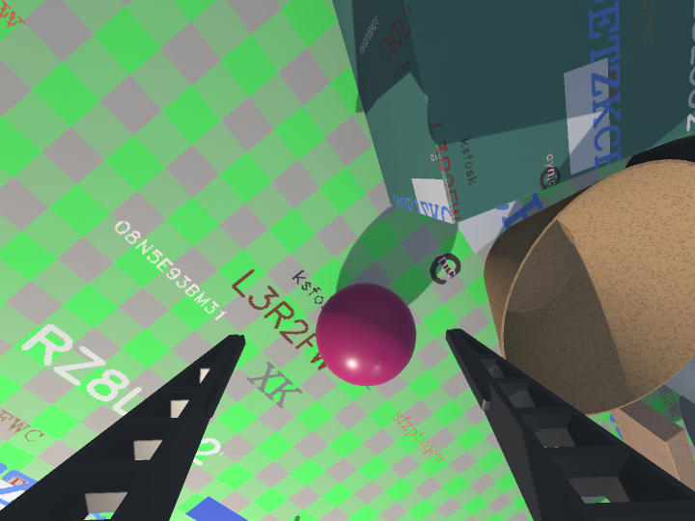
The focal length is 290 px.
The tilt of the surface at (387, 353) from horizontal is 11 degrees.
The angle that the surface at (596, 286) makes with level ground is 62 degrees.
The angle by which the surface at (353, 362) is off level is 23 degrees.
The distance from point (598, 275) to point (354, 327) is 18 cm.
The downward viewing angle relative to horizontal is 71 degrees.
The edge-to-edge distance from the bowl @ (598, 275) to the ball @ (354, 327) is 4 cm.
